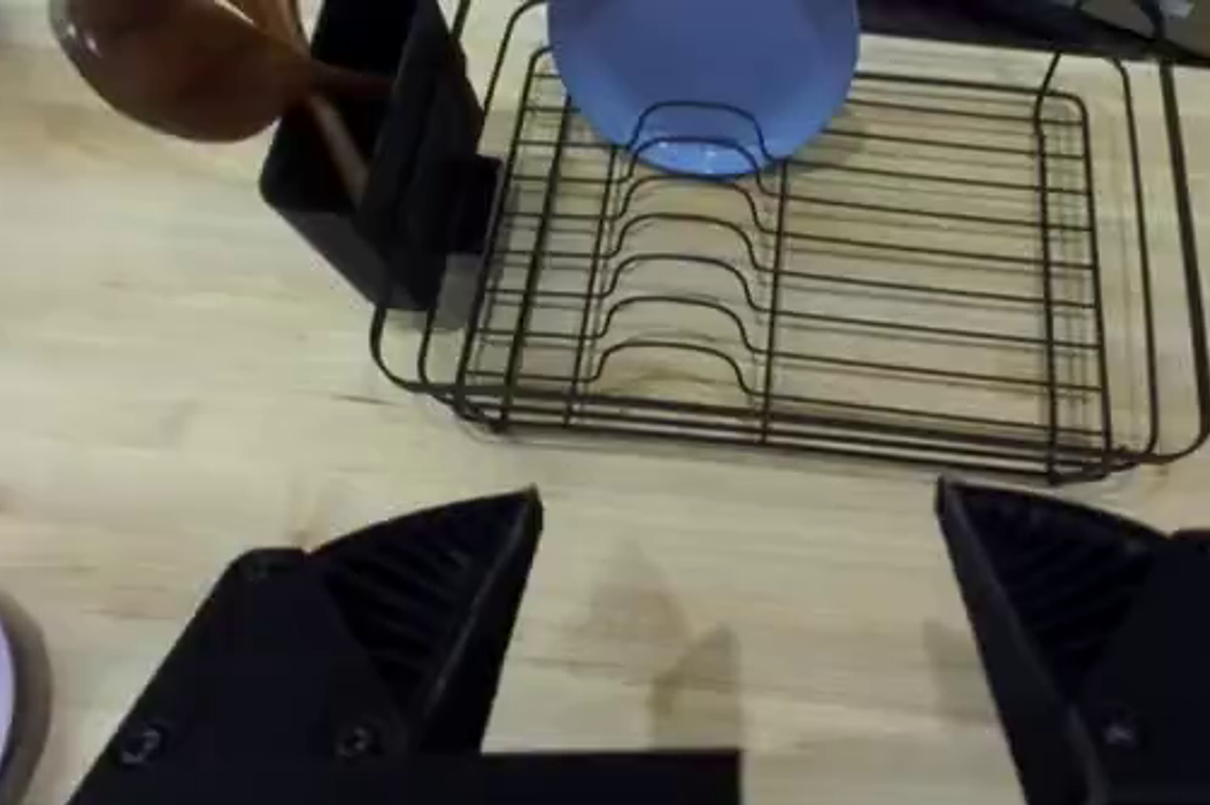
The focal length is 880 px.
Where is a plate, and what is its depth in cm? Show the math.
Position in the image: (707, 80)
Edges: (567, 87), (849, 87)
Apparent size = 849 - 567 = 282 px
Real size ≈ 16.7 cm
Distance = focal length × real size / apparent size = 880 × 16.7 / 282 = 52.1 cm
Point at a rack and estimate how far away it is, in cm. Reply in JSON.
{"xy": [890, 300], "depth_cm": 54.0}
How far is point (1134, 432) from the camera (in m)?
0.51
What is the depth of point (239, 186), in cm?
56.1
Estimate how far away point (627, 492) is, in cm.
49.1
